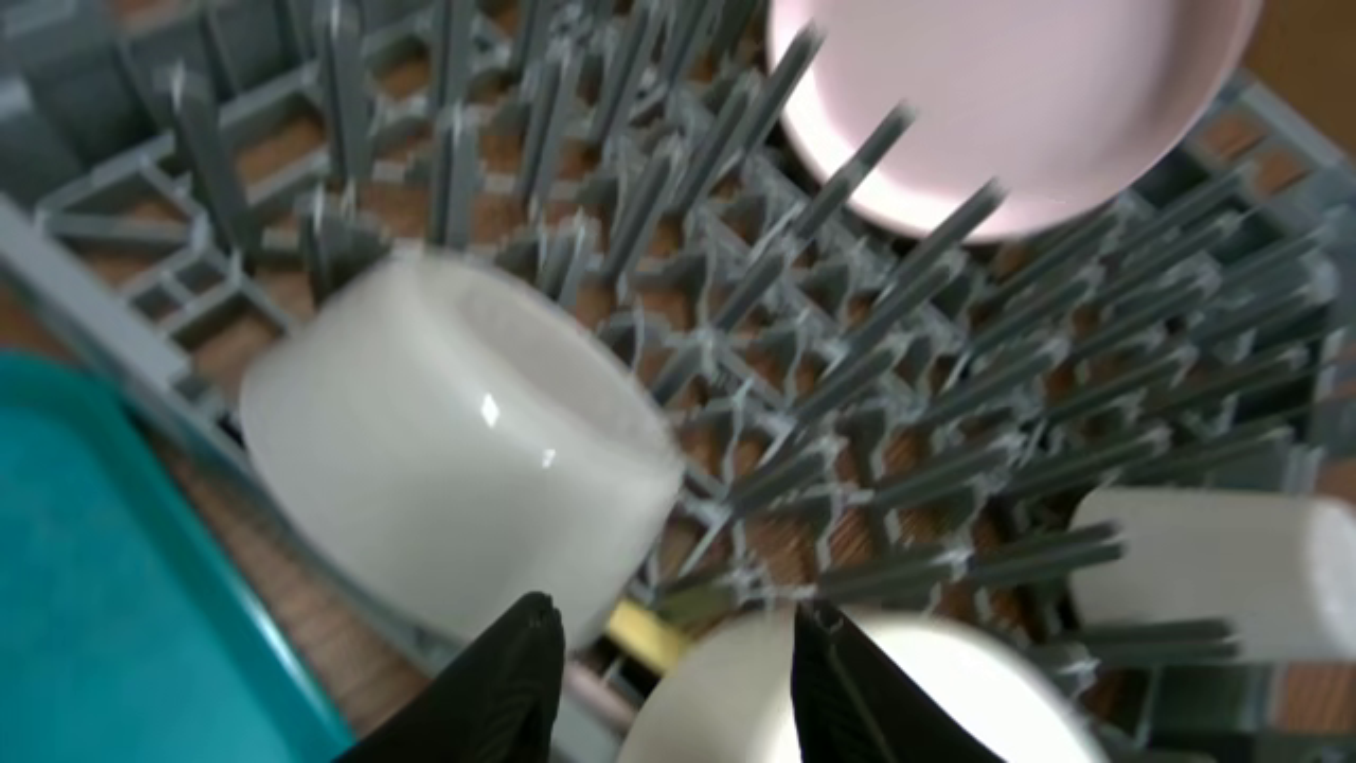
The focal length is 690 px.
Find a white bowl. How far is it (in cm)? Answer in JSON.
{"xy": [469, 458], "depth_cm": 14.1}
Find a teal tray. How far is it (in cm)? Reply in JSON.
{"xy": [153, 670], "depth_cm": 21.1}
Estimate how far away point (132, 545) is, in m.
0.222
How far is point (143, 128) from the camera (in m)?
0.251
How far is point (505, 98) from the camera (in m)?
0.320
